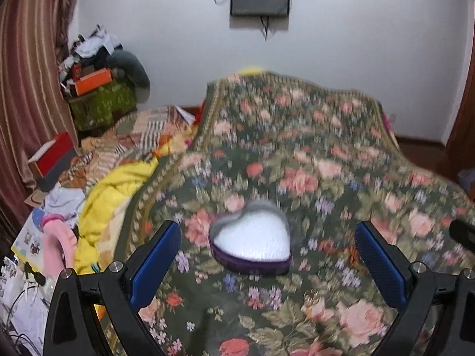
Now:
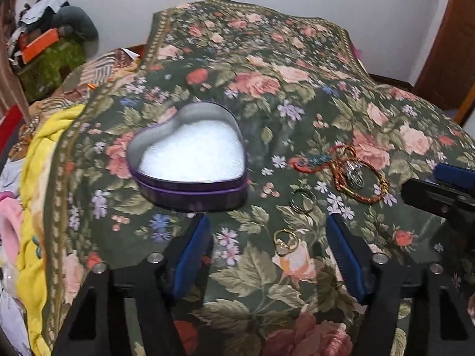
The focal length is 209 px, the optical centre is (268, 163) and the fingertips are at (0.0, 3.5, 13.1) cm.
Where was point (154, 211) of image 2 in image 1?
[225, 272]
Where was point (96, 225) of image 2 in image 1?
[179, 276]
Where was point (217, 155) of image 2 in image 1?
[271, 240]
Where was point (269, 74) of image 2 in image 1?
[310, 170]
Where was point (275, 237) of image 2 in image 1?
[304, 295]
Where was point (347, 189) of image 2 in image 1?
[358, 265]
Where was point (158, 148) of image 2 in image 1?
[229, 230]
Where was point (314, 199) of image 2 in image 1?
[334, 272]
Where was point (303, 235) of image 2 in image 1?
[322, 295]
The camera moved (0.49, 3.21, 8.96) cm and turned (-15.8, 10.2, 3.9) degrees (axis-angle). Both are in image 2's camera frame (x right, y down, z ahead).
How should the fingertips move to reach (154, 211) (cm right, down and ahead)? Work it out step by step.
In image 1: (225, 272)
Lens distortion: too large to triangulate
Depth by eye ≈ 14.0 cm
Right of the camera ≈ -8.8 cm
Down from the camera ≈ 3.7 cm
From the fingertips = (right, down, depth) - fingertips = (-8.8, 3.7, 14.0) - (0.0, 3.5, 13.1) = (-8.8, 0.2, 0.9) cm
If I closed now, would that point be between the fingertips? no
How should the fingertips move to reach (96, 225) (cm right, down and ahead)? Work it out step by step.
In image 1: (179, 276)
Lens distortion: too large to triangulate
Depth by eye ≈ 11.8 cm
Right of the camera ≈ -13.7 cm
Down from the camera ≈ 5.0 cm
From the fingertips = (right, down, depth) - fingertips = (-13.7, 5.0, 11.8) - (0.0, 3.5, 13.1) = (-13.7, 1.5, -1.3) cm
If I closed now, would that point be between the fingertips? no
